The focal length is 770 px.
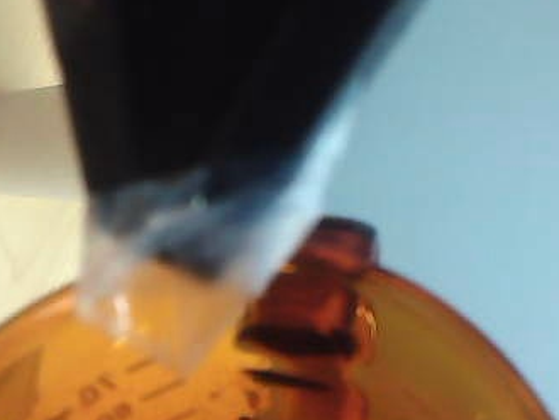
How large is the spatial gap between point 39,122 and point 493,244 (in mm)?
1654

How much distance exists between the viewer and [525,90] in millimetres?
2106

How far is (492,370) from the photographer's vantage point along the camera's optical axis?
70 mm

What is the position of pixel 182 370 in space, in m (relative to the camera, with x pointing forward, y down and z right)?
(0.082, 0.016, -0.010)

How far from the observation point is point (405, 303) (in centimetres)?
7.7

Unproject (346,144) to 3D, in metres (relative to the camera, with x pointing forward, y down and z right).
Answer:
(2.231, -0.190, 0.195)

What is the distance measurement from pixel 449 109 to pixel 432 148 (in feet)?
0.466

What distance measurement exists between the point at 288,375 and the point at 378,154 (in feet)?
6.936

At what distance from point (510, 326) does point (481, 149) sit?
513mm

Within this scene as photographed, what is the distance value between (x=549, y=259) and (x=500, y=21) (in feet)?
2.736

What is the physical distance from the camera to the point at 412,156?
6.958 ft

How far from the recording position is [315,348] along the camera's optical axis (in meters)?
0.082

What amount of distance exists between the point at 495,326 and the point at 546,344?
12.2 cm

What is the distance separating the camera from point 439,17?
7.738 ft

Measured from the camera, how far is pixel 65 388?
7.8cm

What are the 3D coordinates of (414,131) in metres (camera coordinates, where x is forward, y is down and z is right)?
(2.164, -0.224, 0.384)

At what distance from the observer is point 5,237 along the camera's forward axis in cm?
42.1

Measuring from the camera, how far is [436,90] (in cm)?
221.5
